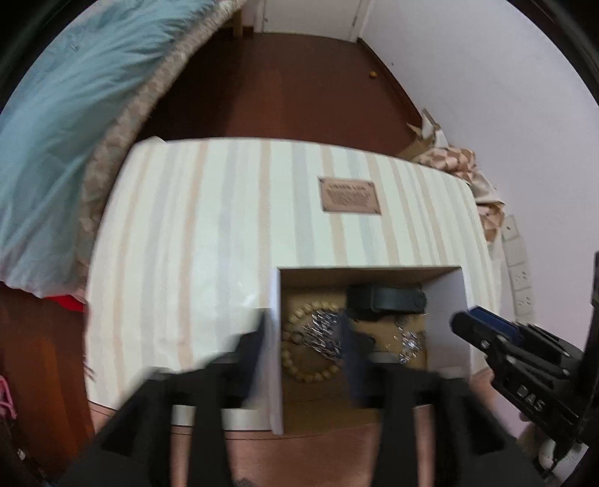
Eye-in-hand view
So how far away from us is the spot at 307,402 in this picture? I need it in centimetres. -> 19.0 cm.
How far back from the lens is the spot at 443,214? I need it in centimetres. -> It's roughly 28.7 cm from the lens.
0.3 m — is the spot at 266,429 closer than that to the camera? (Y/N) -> Y
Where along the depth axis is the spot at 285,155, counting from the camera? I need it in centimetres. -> Approximately 27.2 cm.
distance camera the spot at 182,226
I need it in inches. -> Its depth is about 8.9 in.
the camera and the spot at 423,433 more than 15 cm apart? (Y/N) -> Y
